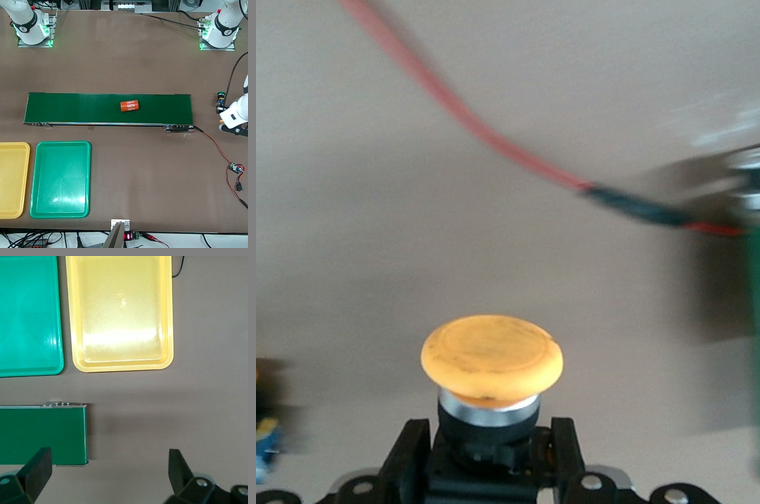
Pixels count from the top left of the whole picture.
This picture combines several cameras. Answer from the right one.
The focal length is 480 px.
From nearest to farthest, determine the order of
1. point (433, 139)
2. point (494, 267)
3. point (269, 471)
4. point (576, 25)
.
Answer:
point (576, 25) → point (433, 139) → point (494, 267) → point (269, 471)

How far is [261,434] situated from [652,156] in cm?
29.3

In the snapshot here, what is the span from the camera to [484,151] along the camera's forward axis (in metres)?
0.254

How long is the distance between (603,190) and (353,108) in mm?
138

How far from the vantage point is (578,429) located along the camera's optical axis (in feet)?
1.045

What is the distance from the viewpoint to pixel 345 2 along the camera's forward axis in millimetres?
232

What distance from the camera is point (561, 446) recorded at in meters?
0.136

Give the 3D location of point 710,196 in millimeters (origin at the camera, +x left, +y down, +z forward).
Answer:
(-111, -31, 258)

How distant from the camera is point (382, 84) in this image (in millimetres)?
244

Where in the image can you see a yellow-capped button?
[491, 370]

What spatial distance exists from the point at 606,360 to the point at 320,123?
0.215 meters

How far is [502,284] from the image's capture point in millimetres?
281

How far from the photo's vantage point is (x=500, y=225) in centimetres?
26.9

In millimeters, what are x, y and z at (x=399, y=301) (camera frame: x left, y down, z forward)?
(65, 30, 288)

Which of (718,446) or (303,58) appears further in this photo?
(718,446)

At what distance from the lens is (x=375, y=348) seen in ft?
0.985

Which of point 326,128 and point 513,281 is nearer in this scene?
point 326,128

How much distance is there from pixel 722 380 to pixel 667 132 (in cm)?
16.5
